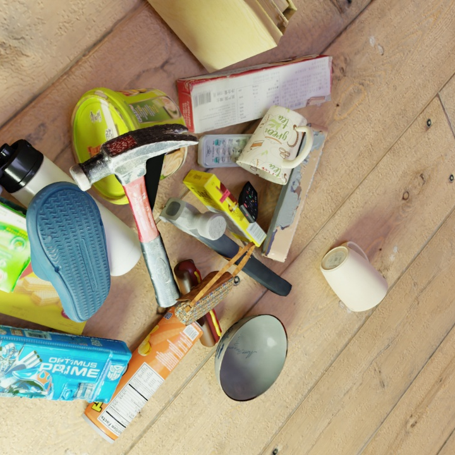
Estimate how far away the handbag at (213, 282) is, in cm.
79.0
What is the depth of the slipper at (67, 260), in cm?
70.0
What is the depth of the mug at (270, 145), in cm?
84.2
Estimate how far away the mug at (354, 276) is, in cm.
105.3
